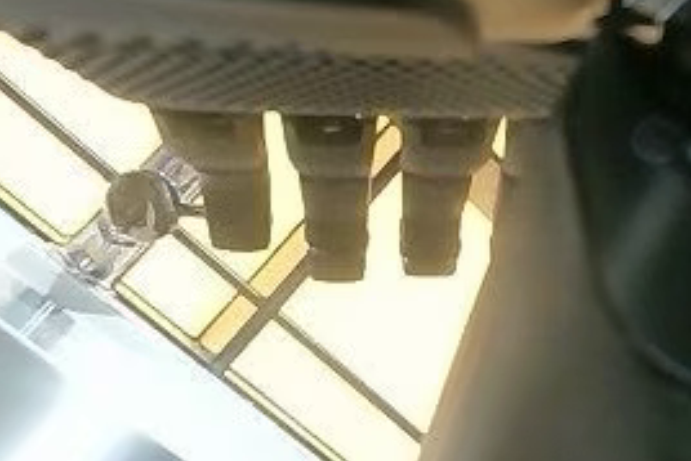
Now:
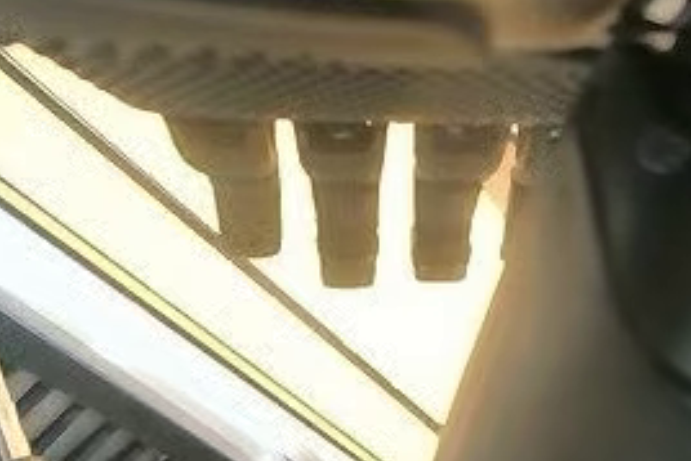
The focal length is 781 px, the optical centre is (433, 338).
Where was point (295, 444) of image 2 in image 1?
out of view
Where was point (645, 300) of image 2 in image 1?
on the gripper
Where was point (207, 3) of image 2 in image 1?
on the gripper
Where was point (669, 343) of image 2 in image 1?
on the gripper
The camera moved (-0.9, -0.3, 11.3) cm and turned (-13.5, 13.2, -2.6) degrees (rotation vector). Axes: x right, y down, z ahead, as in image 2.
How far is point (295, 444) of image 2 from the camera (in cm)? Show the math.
Same point in image 1: out of view, so can't triangulate
Depth ~ 47.4 cm
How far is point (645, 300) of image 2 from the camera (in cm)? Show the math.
Same point in image 1: it moves with the camera, so can't triangulate
Depth ~ 5.2 cm
